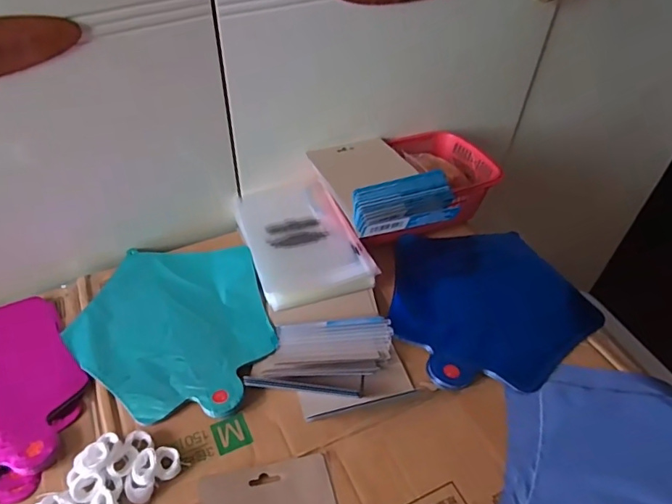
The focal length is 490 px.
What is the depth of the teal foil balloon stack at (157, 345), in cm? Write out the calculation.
Edge pixels: (62, 334), (277, 335)
Physical size: about 24.1 cm
Size in pixels = sqrt((277 - 62)^2 + (335 - 334)^2) = 215 px
Depth = focal length * physical size / size in pixels = 490 * 24.1 / 215 = 54.9 cm
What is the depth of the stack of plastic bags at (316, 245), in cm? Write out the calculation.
Edge pixels: (286, 184), (328, 299)
Physical size: about 15.5 cm
Size in pixels = sqrt((328 - 286)^2 + (299 - 184)^2) = 122 px
Depth = focal length * physical size / size in pixels = 490 * 15.5 / 122 = 62.3 cm
